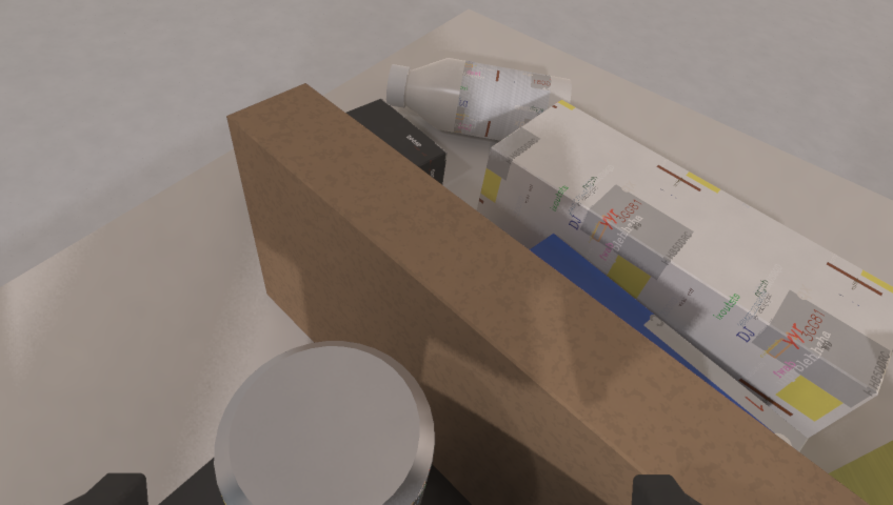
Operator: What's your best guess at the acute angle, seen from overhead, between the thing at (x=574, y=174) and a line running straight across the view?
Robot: About 41°.
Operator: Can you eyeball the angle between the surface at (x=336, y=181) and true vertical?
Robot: About 90°.
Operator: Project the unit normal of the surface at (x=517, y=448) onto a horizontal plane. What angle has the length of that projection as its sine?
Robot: About 90°.
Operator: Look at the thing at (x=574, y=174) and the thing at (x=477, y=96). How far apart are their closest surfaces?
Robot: About 0.7 inches.
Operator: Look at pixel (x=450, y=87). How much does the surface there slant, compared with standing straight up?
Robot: About 45°.
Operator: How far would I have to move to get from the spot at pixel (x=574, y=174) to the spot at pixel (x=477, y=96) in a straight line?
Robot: About 4.6 inches.
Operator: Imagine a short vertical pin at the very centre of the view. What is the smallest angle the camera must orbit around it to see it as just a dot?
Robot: About 40°.
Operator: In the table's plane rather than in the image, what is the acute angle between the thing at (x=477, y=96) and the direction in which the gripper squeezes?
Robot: About 7°.
